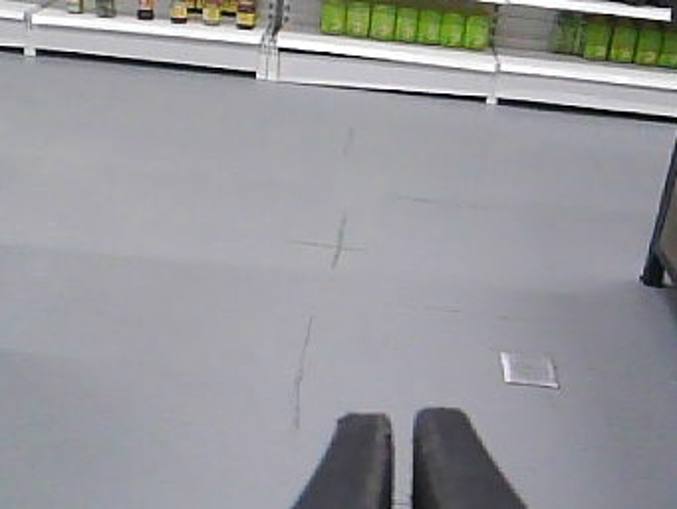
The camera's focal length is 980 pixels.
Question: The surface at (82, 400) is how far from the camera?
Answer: Close to 185cm.

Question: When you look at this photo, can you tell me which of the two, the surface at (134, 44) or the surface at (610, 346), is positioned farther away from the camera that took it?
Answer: That would be the surface at (134, 44).

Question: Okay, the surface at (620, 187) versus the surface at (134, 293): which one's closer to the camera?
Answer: It looks like the surface at (134, 293) is nearer.

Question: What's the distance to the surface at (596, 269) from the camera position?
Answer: Its depth is about 257cm.

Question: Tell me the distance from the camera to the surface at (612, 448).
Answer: Approximately 183cm.

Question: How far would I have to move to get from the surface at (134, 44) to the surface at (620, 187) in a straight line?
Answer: Straight line: 202cm.

